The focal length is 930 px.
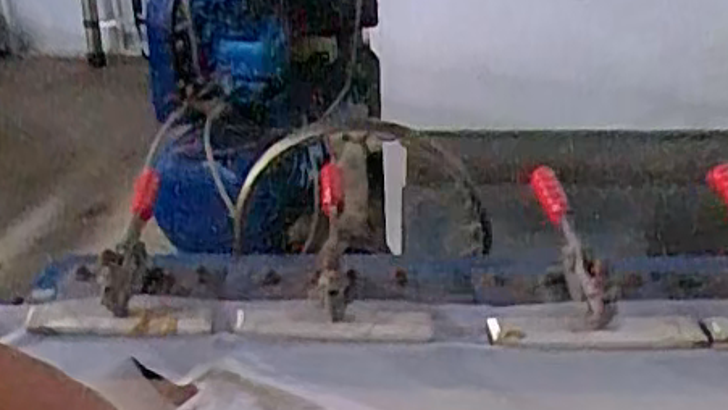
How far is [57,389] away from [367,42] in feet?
5.88

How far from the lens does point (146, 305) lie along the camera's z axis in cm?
71.0

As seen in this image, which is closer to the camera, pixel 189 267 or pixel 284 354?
pixel 284 354

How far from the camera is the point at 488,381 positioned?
0.65 m

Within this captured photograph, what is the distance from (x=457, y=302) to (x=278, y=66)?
120.6 cm

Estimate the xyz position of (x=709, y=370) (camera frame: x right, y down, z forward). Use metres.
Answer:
(0.243, 0.117, 0.656)

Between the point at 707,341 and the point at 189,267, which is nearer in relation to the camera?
the point at 707,341

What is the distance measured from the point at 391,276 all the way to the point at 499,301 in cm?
11.3

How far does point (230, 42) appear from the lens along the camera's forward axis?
190.4 cm

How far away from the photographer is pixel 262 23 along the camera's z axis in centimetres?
185.1

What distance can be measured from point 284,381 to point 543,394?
0.589 ft

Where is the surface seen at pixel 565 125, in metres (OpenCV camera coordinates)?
(0.398, -0.157, 1.853)

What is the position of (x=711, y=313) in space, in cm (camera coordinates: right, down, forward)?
(25.5, 8.0, 68.7)

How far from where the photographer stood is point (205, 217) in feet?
6.36

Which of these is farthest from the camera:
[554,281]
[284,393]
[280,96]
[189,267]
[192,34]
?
[192,34]

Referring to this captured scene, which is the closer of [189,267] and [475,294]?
[475,294]

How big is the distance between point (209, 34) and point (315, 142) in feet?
3.81

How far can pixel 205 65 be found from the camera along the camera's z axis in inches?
78.12

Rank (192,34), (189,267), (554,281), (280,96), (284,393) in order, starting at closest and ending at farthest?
(284,393) < (554,281) < (189,267) < (280,96) < (192,34)

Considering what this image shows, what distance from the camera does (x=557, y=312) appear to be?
67.6 centimetres

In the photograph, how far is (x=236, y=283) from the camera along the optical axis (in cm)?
78.5

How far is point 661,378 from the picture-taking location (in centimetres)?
65.0

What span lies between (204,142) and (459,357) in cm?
130.5
